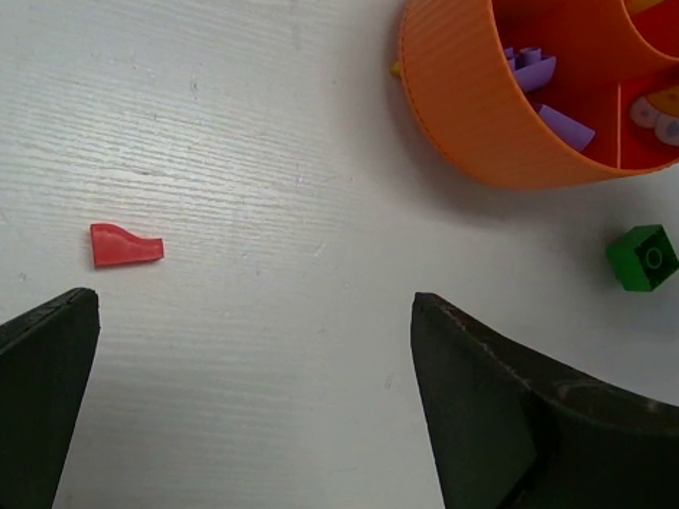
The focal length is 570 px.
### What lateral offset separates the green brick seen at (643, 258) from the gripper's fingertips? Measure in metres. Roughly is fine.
Right: 0.24 m

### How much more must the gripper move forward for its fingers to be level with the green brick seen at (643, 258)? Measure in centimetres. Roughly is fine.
14 cm

